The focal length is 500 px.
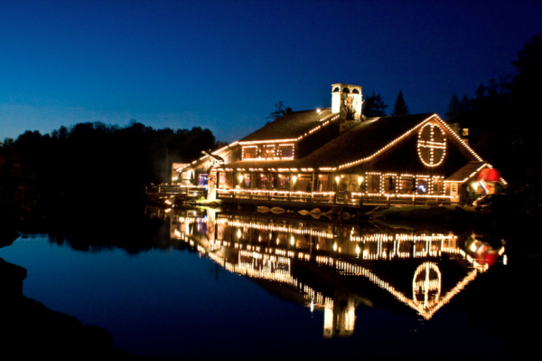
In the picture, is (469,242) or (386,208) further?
(386,208)

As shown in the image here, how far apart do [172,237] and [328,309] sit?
1457 centimetres

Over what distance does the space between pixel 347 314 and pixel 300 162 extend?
106 feet

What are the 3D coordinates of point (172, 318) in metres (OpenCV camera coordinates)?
(-2.21, 3.12, 11.20)

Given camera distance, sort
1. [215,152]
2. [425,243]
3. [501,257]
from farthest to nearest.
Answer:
[215,152] → [425,243] → [501,257]

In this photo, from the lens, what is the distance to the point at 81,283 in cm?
1452

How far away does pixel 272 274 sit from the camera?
15.8 m

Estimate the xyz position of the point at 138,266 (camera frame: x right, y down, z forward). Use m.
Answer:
(-4.60, 2.98, 17.27)

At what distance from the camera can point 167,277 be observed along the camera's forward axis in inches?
613

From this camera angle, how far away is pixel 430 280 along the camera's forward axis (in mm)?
15070

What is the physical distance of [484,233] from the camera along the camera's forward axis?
27.1 m

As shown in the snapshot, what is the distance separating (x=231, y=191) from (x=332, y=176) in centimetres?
1107

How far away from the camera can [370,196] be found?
131ft

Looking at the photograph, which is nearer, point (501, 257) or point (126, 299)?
point (126, 299)

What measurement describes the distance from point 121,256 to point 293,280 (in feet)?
25.3

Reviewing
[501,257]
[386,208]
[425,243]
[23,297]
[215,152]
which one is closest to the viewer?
[23,297]

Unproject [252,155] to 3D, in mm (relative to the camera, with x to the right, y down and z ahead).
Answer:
(-1853, -2531, 49719)

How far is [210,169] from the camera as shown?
52.1m

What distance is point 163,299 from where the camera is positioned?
13.0 m

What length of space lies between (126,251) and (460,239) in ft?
52.0

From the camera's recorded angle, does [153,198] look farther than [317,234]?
Yes

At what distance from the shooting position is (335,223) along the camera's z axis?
32250mm

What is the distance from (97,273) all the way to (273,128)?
36891 millimetres
